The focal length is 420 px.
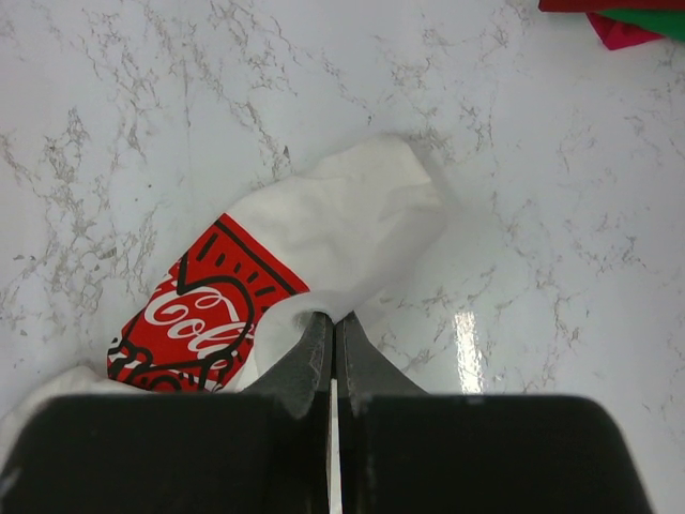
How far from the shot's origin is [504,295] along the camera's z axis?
39.1 centimetres

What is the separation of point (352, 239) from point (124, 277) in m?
0.270

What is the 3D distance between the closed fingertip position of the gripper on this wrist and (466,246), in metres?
0.281

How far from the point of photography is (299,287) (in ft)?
1.325

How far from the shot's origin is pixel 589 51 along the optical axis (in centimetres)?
38.8

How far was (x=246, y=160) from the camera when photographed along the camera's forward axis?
0.452 m

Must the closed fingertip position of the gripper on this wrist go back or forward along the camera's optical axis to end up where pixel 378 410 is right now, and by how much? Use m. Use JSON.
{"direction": "back", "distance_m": 0.114}

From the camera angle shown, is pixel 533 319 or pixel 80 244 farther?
pixel 80 244

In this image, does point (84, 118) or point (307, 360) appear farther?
point (84, 118)

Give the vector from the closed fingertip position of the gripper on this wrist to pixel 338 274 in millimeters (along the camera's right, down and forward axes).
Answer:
(0, -5, 252)

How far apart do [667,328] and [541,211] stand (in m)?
0.147

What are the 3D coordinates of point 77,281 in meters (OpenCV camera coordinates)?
(-0.309, 0.027, 0.487)

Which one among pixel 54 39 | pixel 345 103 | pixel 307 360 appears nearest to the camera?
pixel 307 360

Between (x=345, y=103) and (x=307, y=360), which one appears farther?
(x=345, y=103)

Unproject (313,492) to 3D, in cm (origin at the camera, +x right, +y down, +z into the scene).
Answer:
(-0.4, 3.7, 6.5)

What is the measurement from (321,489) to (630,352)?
15.70 inches

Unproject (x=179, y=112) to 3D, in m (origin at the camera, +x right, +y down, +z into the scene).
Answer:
(-0.183, -0.165, 0.473)

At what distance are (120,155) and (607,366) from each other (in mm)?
553

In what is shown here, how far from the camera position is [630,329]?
1.207ft

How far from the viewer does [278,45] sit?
1.484ft

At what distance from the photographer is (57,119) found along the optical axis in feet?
1.662

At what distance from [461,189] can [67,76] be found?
1.601 feet

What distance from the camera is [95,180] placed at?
49.0cm

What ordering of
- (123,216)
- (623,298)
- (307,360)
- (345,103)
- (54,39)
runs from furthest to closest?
(54,39), (123,216), (345,103), (623,298), (307,360)

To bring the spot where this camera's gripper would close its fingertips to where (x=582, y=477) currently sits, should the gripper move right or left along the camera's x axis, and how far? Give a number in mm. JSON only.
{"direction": "right", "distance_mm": 19}

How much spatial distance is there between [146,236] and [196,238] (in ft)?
0.208

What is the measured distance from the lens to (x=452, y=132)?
409 mm
